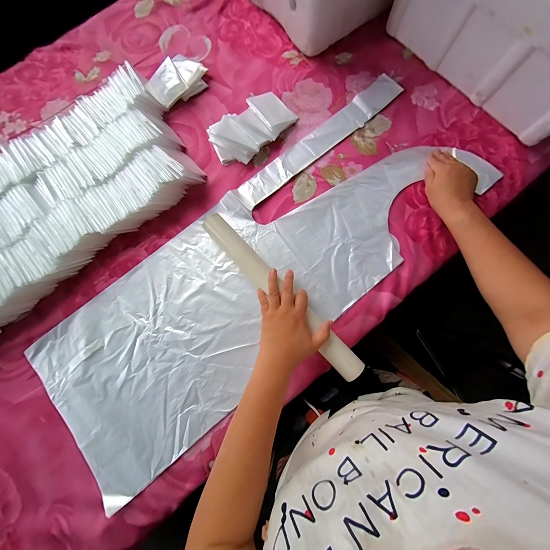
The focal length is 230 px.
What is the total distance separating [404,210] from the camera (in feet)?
1.437

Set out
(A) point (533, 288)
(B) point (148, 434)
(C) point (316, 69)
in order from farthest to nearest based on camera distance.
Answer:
(C) point (316, 69) → (B) point (148, 434) → (A) point (533, 288)

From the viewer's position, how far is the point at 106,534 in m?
0.348

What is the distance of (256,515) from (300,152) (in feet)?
1.819

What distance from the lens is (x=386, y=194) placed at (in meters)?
0.445

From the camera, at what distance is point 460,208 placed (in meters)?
0.380

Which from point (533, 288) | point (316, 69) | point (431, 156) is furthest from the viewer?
point (316, 69)

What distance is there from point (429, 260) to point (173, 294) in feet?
1.545

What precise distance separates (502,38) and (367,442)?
2.072 ft

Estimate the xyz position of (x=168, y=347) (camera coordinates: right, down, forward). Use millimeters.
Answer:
(-187, 127, 409)

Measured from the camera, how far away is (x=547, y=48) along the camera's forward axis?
346mm

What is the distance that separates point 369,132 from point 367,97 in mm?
75

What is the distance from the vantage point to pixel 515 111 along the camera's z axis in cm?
42.1

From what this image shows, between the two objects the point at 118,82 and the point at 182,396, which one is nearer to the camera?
the point at 182,396

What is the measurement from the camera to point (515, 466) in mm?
169

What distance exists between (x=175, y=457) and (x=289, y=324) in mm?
287

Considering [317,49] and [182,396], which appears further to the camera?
[317,49]

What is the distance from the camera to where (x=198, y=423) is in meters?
0.382

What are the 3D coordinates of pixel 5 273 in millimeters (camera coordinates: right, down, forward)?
(-446, -3, 385)

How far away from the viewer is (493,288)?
0.345m

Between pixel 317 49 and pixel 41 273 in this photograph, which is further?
pixel 317 49

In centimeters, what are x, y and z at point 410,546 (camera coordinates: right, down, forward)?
(9.9, 19.7, 16.9)

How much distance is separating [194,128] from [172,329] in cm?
41.0
